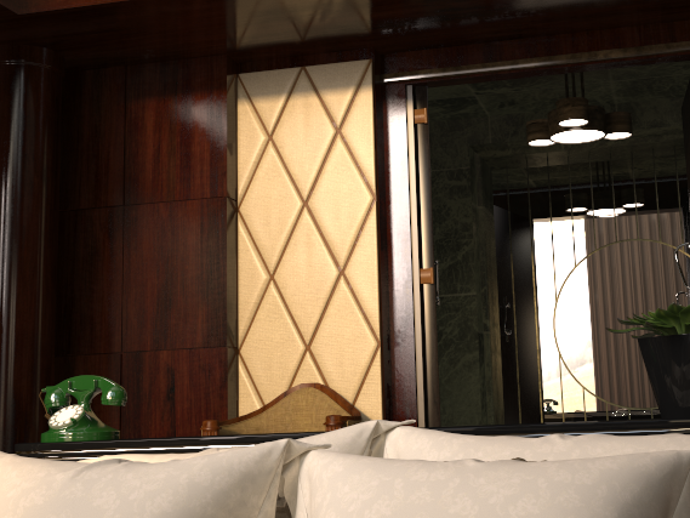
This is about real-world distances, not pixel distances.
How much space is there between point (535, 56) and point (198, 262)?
1.62 meters

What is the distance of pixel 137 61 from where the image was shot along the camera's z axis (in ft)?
15.1

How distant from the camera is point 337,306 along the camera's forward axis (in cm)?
433

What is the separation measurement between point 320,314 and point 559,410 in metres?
2.09

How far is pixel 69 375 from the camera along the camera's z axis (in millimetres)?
4531

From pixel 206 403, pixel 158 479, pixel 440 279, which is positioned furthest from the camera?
pixel 440 279

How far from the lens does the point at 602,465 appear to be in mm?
1211

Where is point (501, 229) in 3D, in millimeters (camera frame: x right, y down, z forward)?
(897, -166, 6116)

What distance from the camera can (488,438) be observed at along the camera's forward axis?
166cm

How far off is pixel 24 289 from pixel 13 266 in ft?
0.32

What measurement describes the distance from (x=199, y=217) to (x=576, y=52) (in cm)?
168

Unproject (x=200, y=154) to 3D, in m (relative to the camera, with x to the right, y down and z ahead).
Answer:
(-0.59, -0.43, 4.50)

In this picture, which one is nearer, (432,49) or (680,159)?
(432,49)

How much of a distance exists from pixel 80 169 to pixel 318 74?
1088mm

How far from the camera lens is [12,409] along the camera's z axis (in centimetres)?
419

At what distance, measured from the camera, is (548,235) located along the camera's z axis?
6.03m

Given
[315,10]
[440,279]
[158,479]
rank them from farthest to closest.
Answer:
1. [440,279]
2. [315,10]
3. [158,479]

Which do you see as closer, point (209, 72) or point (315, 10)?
point (315, 10)

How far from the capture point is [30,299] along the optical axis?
4.28m

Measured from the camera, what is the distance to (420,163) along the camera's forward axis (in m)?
4.48

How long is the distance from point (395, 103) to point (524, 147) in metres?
1.62

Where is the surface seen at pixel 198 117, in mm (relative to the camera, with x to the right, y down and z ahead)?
(-608, -593, 4523)
